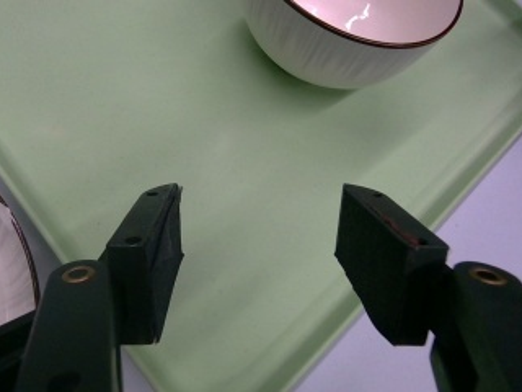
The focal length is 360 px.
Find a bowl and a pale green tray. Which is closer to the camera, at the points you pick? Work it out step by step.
Bowl: at (343, 43), depth: about 15.2 cm
Pale green tray: at (118, 97), depth: about 18.9 cm
Comparison: 15.2 < 18.9
Answer: bowl
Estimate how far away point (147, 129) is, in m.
0.19
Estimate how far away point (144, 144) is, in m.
0.18
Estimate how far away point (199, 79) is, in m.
0.21
